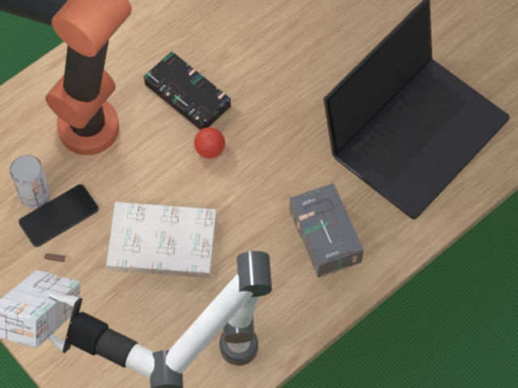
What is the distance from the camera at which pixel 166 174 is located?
2832 mm

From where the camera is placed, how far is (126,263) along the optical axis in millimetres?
2713

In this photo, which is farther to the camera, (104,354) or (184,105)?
(184,105)

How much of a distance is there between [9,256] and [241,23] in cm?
74.1

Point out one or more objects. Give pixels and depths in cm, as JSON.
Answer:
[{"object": "laptop", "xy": [408, 118], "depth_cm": 287.8}]

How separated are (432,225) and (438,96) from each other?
305 millimetres

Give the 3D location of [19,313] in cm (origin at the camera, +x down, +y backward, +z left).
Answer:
(20.9, -234.9, 42.1)

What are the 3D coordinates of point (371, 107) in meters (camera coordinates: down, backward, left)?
(-0.185, -2.844, -0.240)

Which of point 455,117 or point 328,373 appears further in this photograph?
point 328,373

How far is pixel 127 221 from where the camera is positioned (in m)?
2.75

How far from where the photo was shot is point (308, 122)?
2.89 metres

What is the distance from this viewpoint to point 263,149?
2.86 metres

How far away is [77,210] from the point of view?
2784mm

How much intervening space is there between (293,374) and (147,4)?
36.40 inches

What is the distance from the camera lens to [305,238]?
271.5 cm

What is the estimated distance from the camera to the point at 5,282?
272.2cm

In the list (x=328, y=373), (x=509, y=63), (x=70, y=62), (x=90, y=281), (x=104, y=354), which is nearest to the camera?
(x=104, y=354)

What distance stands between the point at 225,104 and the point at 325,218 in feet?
1.16
